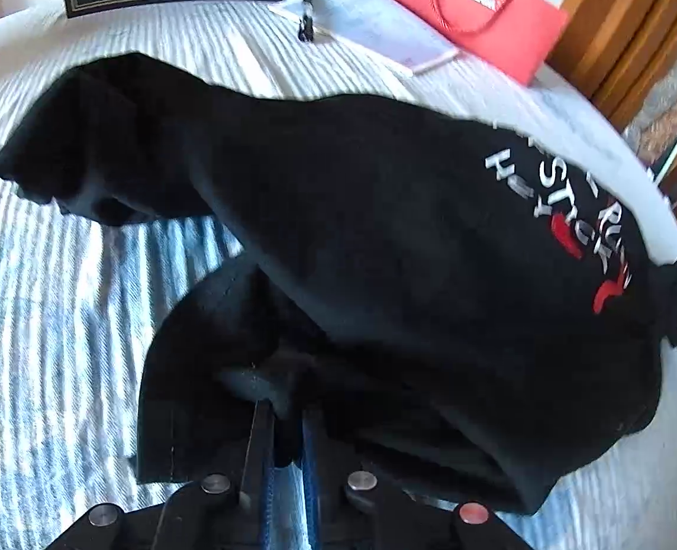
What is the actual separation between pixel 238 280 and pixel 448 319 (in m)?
0.091

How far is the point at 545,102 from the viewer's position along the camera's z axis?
437 mm

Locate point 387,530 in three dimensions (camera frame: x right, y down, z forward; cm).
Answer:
(1.2, 4.9, 5.8)

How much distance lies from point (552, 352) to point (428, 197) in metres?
0.100

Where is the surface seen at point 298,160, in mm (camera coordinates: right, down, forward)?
(-18, -55, 167)

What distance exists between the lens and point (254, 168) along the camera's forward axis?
0.157 meters

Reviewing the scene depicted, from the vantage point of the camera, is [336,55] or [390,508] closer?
[390,508]

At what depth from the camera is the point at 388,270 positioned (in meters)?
0.151

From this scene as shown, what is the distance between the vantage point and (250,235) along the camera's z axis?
0.471 feet

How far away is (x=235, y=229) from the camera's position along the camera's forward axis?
0.145 m

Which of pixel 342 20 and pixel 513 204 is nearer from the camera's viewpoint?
pixel 513 204

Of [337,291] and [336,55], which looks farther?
[336,55]

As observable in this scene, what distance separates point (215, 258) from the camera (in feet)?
0.551

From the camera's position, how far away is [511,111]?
364 mm

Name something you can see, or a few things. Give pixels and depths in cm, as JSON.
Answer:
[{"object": "shared black shirt", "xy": [377, 248], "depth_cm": 15.5}]

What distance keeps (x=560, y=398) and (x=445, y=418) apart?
0.225 feet

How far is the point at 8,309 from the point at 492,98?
48.2 centimetres

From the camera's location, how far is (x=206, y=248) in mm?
170
